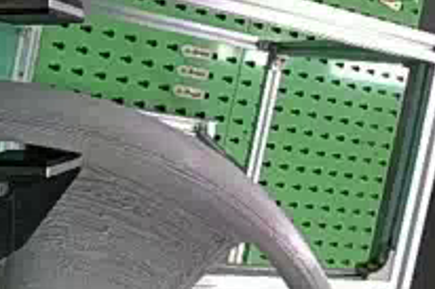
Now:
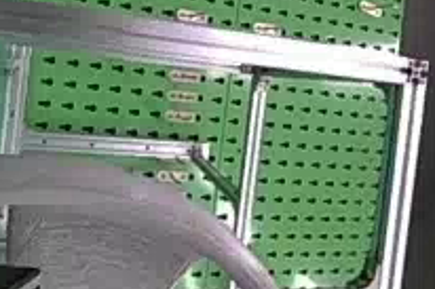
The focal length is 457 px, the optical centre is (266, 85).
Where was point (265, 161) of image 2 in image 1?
[270, 145]
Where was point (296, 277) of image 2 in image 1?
hidden
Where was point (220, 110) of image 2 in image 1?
[230, 90]
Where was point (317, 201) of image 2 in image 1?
[319, 190]
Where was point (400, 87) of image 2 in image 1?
[431, 67]
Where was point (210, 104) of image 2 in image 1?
[220, 82]
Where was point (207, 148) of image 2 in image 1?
[214, 127]
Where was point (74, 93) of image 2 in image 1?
[85, 60]
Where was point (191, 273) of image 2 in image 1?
hidden
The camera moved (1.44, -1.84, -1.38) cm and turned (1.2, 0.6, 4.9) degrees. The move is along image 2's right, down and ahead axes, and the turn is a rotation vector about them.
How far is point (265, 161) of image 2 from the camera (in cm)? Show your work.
Same point in image 1: (270, 145)
Lens distortion: small
Without the rotation = (270, 145) rotated by (-1.2, -0.6, -4.9) degrees = (271, 154)
Parallax in y = 154 - 161 = -7 px, too small to triangulate
Estimated depth: about 121.8 cm
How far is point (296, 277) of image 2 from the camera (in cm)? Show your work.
Same point in image 1: hidden, so can't triangulate
Estimated depth: about 125.5 cm
